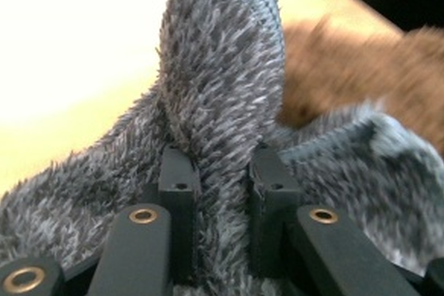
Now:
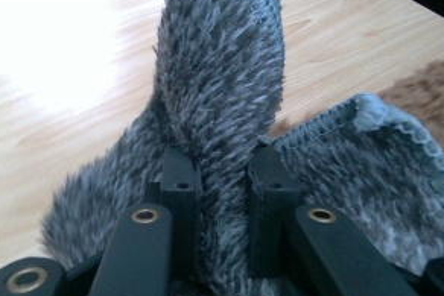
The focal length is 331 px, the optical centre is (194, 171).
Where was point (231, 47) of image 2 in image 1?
moved
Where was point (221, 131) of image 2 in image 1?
moved
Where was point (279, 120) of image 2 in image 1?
hidden
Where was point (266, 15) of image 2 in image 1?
moved
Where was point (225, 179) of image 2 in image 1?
moved
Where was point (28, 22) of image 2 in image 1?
out of view
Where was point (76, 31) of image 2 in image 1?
out of view
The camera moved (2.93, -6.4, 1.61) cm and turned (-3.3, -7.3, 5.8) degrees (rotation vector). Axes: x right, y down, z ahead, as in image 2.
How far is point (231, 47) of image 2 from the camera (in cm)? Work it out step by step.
In image 1: it moved, so can't triangulate
Depth: about 9.6 cm
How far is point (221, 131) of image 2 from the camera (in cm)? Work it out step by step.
In image 1: it moved, so can't triangulate
Depth: about 9.8 cm
